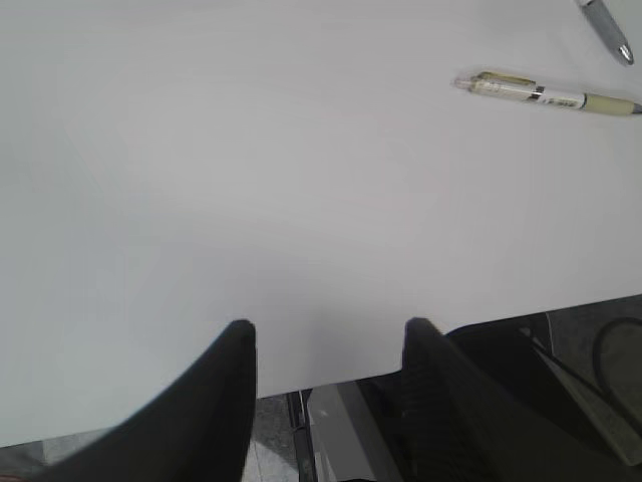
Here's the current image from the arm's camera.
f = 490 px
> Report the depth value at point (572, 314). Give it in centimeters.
It's 117.4 cm away.
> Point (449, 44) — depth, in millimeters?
Looks like 355 mm.
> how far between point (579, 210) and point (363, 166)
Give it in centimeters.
Around 16.6 cm.
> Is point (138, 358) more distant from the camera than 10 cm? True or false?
true
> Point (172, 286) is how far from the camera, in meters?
Roughly 0.337 m from the viewpoint.
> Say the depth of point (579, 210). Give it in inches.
Its depth is about 14.6 in.
